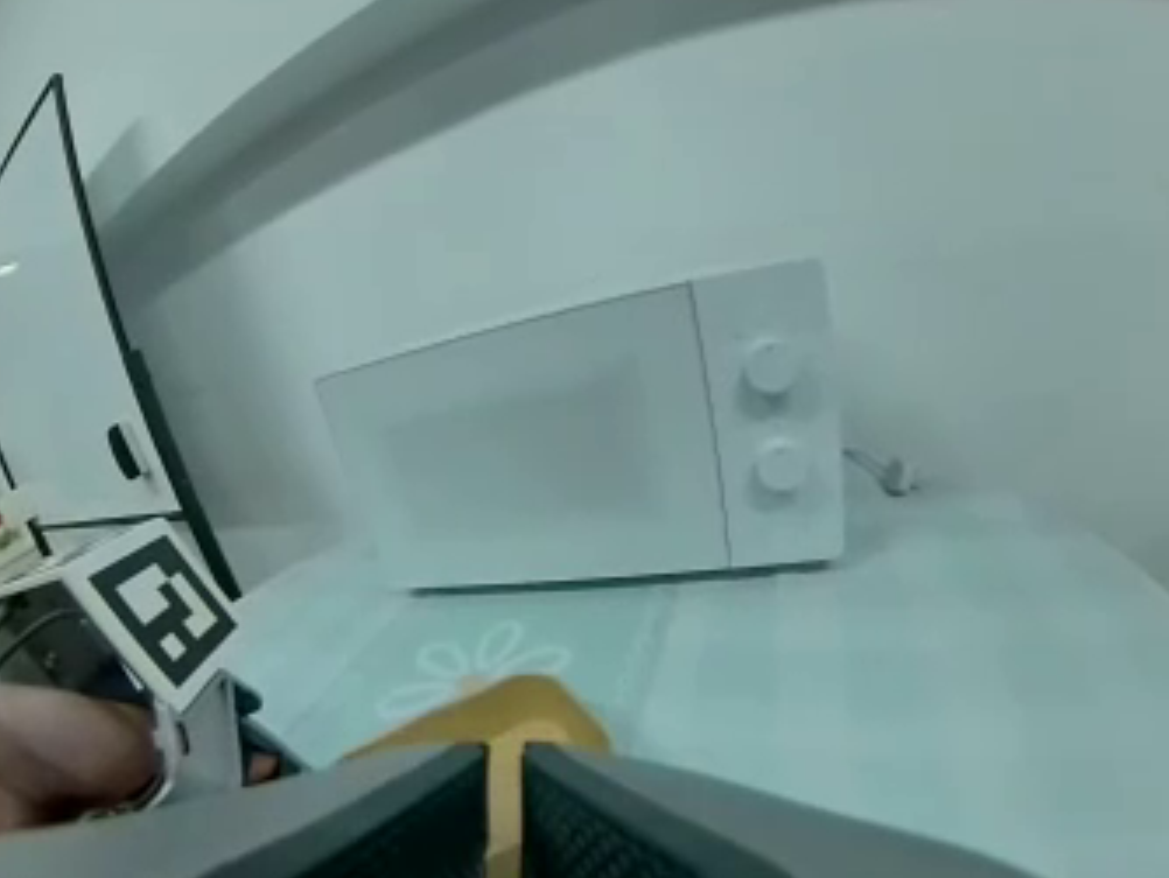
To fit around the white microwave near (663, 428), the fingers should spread 23.7 cm.
